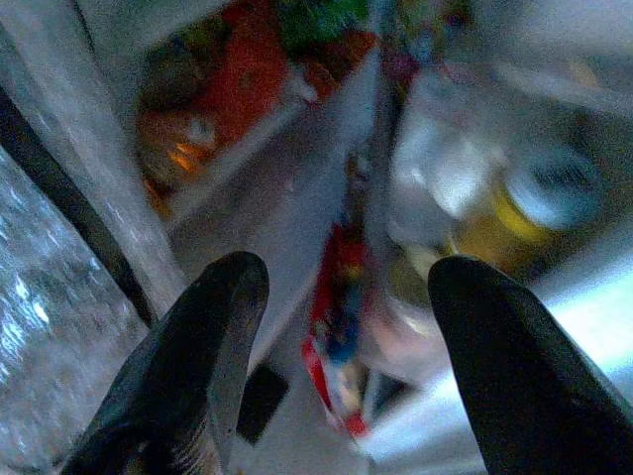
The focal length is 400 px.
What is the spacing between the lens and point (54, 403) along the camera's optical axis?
185 millimetres

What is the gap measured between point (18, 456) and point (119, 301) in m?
0.09

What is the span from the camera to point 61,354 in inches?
6.90

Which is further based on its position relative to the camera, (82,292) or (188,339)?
(82,292)

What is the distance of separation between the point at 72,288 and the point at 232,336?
11.9 centimetres

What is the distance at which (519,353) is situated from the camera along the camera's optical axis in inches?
2.58

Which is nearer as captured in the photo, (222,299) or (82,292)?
(222,299)

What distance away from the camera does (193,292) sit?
0.08 m

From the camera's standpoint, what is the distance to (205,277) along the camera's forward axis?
0.08 metres

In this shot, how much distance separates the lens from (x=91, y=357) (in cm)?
18.7

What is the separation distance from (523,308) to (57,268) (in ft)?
0.50

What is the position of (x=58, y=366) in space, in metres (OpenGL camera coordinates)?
(-0.113, -0.057, -0.177)

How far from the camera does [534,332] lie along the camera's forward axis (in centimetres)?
6.6

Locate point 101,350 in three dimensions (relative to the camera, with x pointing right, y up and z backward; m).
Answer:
(-0.101, -0.053, -0.189)

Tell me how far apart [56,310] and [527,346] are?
17.0 centimetres

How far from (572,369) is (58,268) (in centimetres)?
15.9

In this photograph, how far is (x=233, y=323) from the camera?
74mm

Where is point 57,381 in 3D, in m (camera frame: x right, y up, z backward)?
(-0.116, -0.064, -0.181)

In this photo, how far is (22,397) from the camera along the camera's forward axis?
0.17 metres
